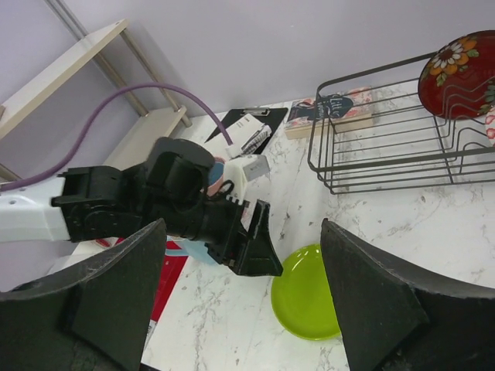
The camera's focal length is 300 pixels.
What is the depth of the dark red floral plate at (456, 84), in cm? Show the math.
Real size ≈ 13.8 cm
Edges: (456, 39), (456, 117)
Apparent size = 117 − 39 = 78 px
Depth = focal length × real size / apparent size = 300 × 13.8 / 78 = 53.1 cm
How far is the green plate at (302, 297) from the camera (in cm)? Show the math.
Real size ≈ 13.4 cm
Edges: (290, 254), (311, 339)
Apparent size = √((311 − 290)² + (339 − 254)²) = 88 px
Depth = focal length × real size / apparent size = 300 × 13.4 / 88 = 45.7 cm
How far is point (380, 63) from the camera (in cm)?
69.2
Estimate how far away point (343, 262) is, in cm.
11.5
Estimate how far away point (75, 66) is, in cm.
66.9
